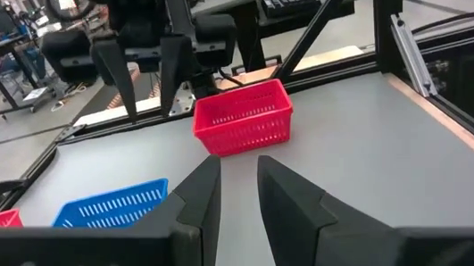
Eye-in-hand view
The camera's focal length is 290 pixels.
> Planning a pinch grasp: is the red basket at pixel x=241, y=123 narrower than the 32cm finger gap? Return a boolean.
True
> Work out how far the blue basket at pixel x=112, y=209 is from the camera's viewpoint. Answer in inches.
15.1in.
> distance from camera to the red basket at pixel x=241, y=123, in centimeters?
42.7cm.
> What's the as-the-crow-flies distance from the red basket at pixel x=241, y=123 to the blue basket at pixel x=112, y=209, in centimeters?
21.3cm.
